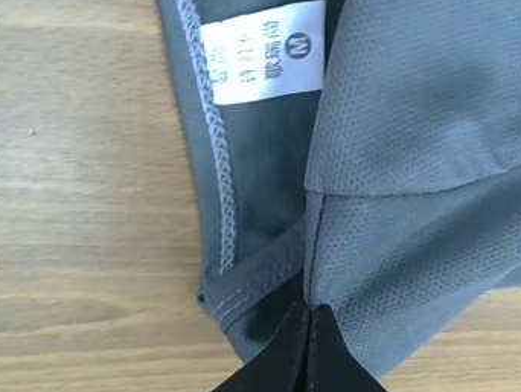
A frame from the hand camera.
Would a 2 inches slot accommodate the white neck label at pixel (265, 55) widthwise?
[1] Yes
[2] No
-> 1
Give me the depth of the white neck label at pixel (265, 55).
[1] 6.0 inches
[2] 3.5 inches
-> 1
